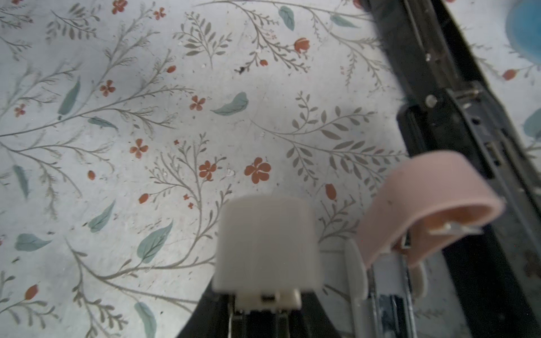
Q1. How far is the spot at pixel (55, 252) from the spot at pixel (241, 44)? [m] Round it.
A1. Approximately 0.20 meters.

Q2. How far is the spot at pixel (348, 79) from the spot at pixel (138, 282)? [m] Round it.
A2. Approximately 0.19 meters.

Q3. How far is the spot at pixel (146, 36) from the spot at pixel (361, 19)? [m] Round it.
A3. Approximately 0.17 meters.

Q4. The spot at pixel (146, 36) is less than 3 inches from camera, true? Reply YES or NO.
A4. NO

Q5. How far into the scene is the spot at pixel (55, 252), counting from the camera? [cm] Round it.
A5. It's roughly 14 centimeters from the lens.

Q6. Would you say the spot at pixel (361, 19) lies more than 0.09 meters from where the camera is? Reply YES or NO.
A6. YES

